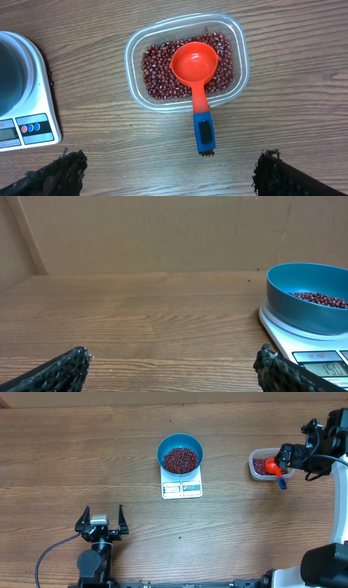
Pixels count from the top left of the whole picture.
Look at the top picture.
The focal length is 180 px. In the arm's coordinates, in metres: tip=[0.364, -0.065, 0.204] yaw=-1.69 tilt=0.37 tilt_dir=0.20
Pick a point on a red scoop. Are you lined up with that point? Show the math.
Red scoop: at (194, 62)
Where the gripper would land: (188, 108)
Error right in the image ≈ 0.010 m
Error up in the image ≈ 0.075 m
Image right, in the arm's axes = (cos(yaw), sin(yaw)) = (cos(-1.69), sin(-1.69)) = (-0.119, -0.993)
Image up, in the arm's axes = (-sin(yaw), cos(yaw)) = (0.993, -0.119)
Move = error right * image right + error up * image up = 0.010 * (-0.119, -0.993) + 0.075 * (0.993, -0.119) = (0.073, -0.019) m
New position = tip + move = (0.364, -0.065) + (0.073, -0.019) = (0.437, -0.084) m
Distance to move = sqrt(0.073^2 + (-0.019)^2) = 0.075 m
Lined up (within 0.02 m)? 0.075 >= 0.02, so no
